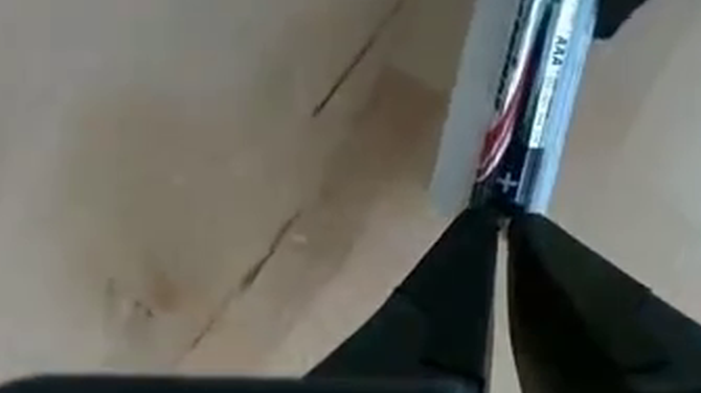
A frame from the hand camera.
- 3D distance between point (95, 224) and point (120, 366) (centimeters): 2.4
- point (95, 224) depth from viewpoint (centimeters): 11.7
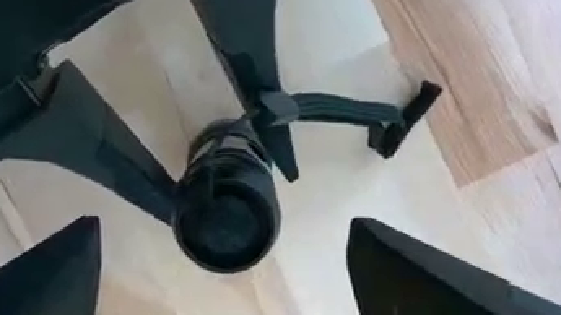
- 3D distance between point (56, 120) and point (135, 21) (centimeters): 10.4
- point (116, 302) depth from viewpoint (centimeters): 24.2
